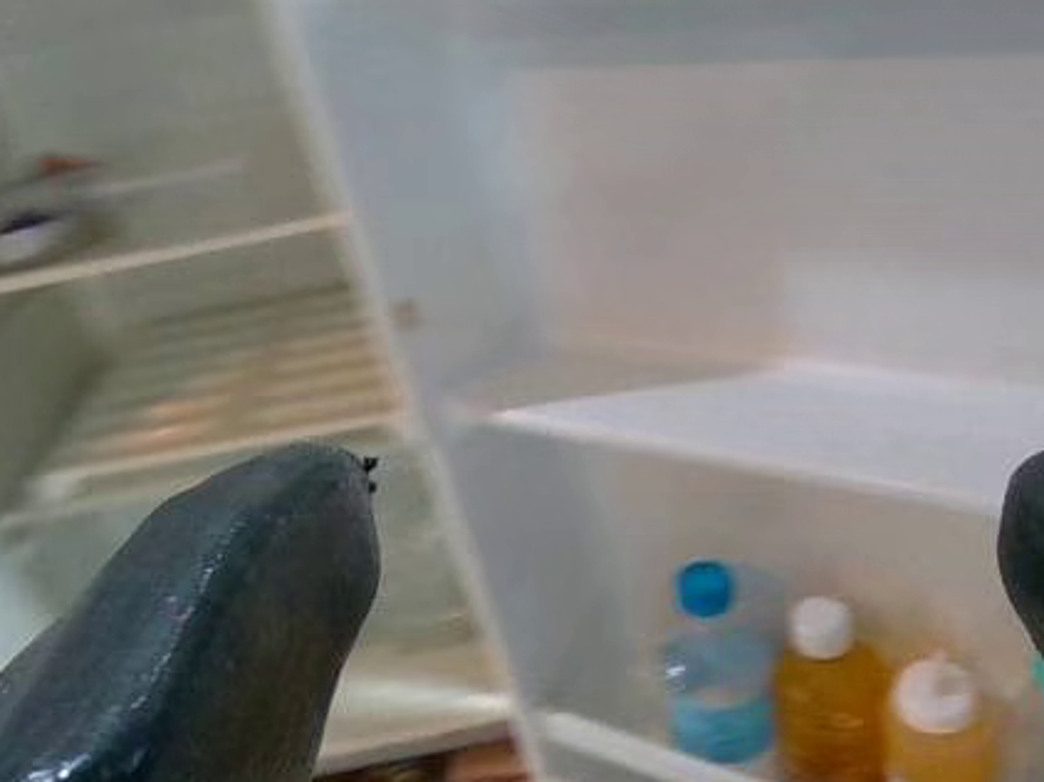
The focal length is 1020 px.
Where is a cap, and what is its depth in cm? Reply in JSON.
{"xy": [820, 622], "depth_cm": 51.9}
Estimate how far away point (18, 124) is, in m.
0.85
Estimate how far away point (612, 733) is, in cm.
59.3
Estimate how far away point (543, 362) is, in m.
0.51
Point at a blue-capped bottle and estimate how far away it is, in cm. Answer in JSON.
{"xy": [716, 657], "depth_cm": 55.3}
